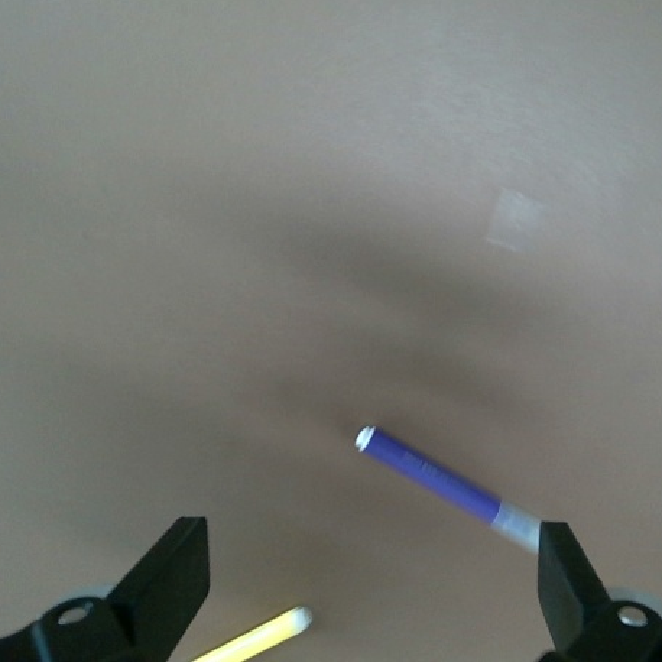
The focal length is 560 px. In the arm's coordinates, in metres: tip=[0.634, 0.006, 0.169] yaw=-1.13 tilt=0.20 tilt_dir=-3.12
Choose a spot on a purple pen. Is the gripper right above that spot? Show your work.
Purple pen: at (508, 518)
Going straight down, the gripper lands at: (417, 347)
Gap right in the picture ≈ 0.057 m
Gap up in the picture ≈ -0.112 m
Picture right, in the arm's axes = (cos(yaw), sin(yaw)) = (cos(-1.13), sin(-1.13)) = (0.427, -0.904)
Picture up, in the arm's axes = (-sin(yaw), cos(yaw)) = (0.904, 0.427)
Move = gap right · picture right + gap up · picture up = 0.057 · (0.427, -0.904) + (-0.112) · (0.904, 0.427) = (-0.077, -0.099) m
Goal = tip + move = (0.634, 0.006) + (-0.077, -0.099) = (0.557, -0.093) m
Length of the move = √((-0.077)² + (-0.099)²) = 0.125 m
Lined up (within 0.02 m)? 0.125 ≥ 0.02, so no
